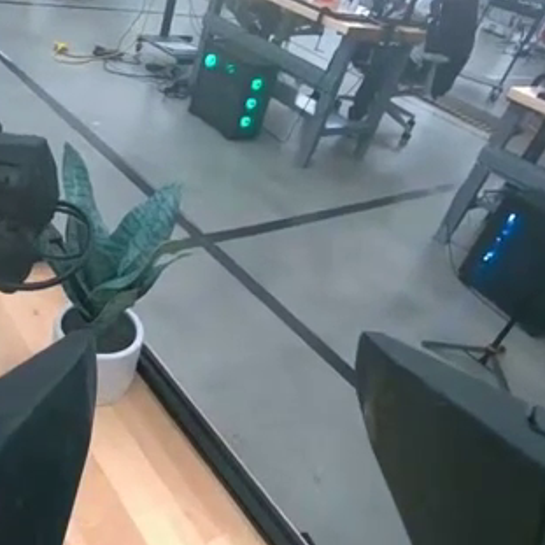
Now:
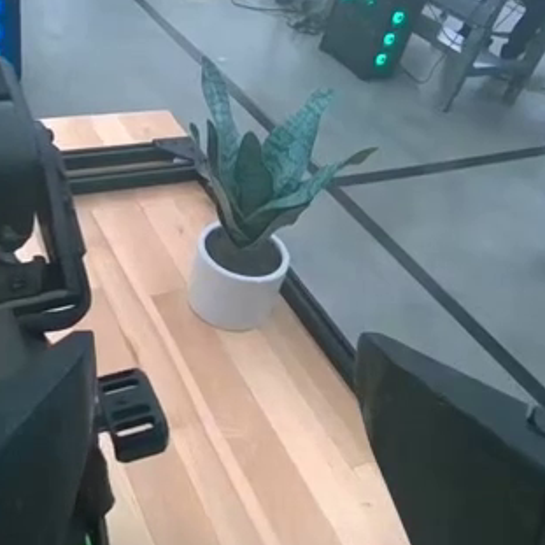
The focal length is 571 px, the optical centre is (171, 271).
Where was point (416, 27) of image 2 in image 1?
[274, 92]
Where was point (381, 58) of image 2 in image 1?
[245, 121]
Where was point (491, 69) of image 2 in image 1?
[340, 129]
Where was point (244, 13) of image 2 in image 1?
[116, 79]
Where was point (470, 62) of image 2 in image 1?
[322, 123]
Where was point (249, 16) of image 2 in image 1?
[122, 82]
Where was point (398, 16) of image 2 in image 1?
[257, 83]
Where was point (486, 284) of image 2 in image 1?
[351, 326]
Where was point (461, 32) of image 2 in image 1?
[313, 96]
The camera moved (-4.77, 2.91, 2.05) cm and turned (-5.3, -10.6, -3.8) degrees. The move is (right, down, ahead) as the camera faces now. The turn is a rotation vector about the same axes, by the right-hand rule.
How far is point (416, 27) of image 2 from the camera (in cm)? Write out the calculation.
Same point in image 1: (274, 92)
Lens distortion: small
Without the rotation = (274, 92) rotated by (5.3, 10.6, 3.8) degrees = (409, 32)
Shift in x = 409 - 416 = -7 px, too small to triangulate
Estimated depth ≈ 328.8 cm
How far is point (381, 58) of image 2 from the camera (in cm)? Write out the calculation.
Same point in image 1: (245, 121)
Lens distortion: small
Without the rotation = (245, 121) rotated by (5.3, 10.6, 3.8) degrees = (373, 64)
Shift in x = 373 - 381 = -8 px, too small to triangulate
Estimated depth ≈ 329.6 cm
